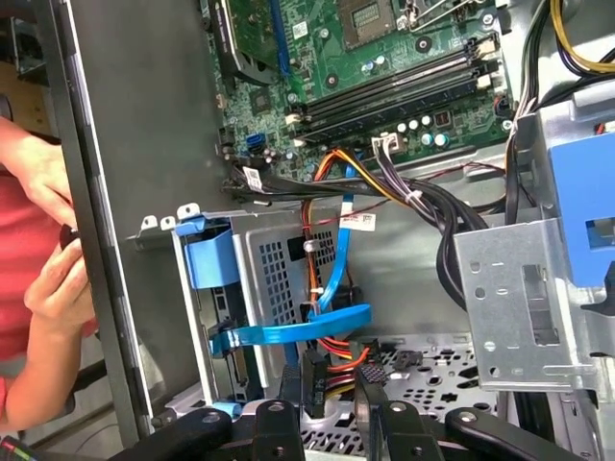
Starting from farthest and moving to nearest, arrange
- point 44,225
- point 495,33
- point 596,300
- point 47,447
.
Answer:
point 47,447 → point 44,225 → point 495,33 → point 596,300

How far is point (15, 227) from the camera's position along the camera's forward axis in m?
0.640

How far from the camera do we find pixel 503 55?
0.250 m

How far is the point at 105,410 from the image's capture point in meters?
1.311

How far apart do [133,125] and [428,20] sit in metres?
0.224

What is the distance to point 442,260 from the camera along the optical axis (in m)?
0.193

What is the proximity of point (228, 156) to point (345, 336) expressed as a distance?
19.6 cm

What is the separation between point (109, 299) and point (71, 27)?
0.555ft

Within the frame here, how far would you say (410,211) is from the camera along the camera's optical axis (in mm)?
313

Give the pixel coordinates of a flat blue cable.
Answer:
(289, 334)

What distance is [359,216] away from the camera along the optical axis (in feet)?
0.884

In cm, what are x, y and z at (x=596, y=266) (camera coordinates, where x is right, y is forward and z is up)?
(9.0, 11.7, -1.0)

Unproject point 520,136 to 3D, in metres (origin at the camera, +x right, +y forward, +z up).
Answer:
(0.097, 0.171, 0.044)

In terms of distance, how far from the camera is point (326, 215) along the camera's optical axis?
0.297m

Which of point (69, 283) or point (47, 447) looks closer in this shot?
point (69, 283)

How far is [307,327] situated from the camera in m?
0.165

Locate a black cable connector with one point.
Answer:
(319,369)

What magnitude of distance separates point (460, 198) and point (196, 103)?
0.796ft

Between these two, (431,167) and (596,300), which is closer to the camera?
(596,300)
